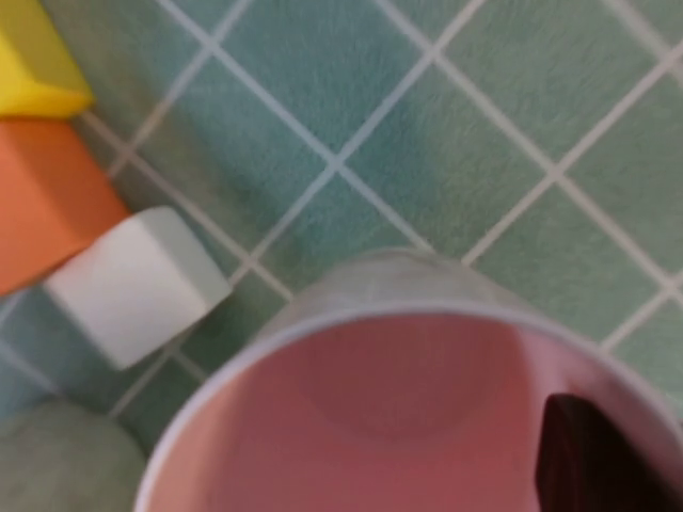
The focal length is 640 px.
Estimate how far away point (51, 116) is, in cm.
17.8
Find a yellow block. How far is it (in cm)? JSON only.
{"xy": [44, 84], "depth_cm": 16.2}
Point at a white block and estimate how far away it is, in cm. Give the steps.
Pixel: (145, 282)
Opposite edges: (82, 328), (198, 242)
Apparent size = √((198 − 82)² + (328 − 242)²) = 144 px
Actual size ≈ 3.9 cm
Distance from the camera = focal length × actual size / apparent size = 640 × 3.9 / 144 = 17.3 cm
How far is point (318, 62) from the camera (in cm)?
17.5
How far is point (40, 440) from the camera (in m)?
0.175
